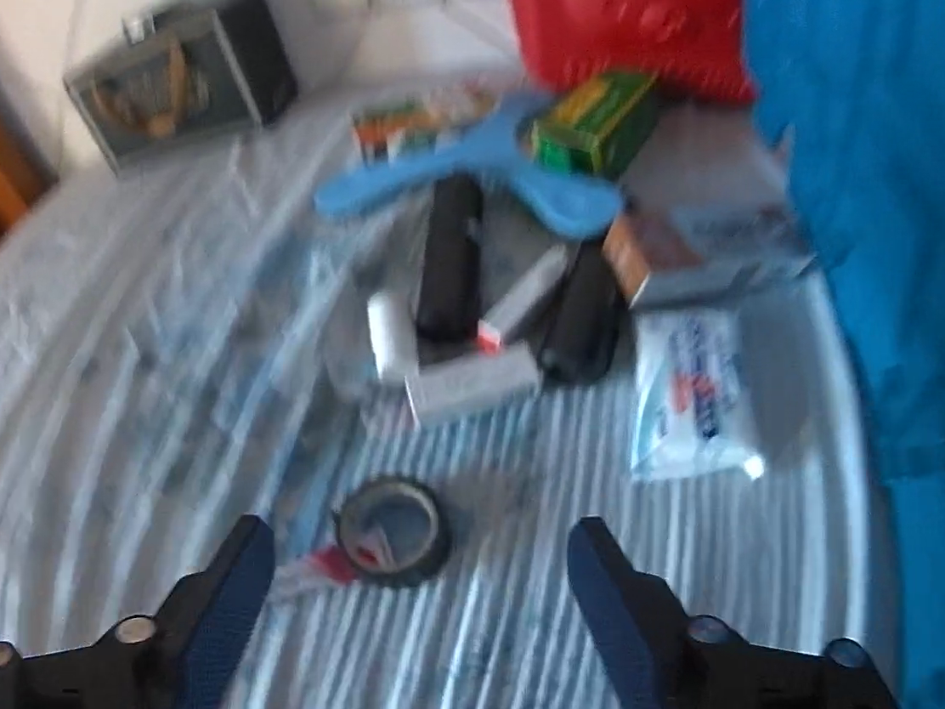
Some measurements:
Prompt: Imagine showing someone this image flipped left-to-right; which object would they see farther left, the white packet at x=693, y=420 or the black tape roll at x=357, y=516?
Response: The white packet.

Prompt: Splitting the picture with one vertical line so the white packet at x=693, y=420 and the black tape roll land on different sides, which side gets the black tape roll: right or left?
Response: Left.

